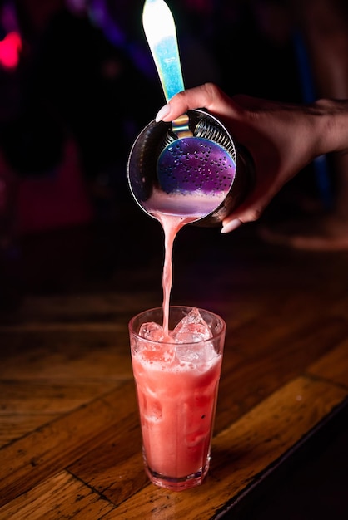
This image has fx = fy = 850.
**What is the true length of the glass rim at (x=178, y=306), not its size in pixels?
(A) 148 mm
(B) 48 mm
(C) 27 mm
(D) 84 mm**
(D) 84 mm

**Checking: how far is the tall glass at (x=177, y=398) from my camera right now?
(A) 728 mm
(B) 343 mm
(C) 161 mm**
(A) 728 mm

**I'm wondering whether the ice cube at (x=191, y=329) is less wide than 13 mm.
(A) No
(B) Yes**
(A) No

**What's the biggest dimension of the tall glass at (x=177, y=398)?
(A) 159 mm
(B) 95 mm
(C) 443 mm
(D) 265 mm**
(A) 159 mm

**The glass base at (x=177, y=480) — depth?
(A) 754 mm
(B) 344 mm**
(A) 754 mm

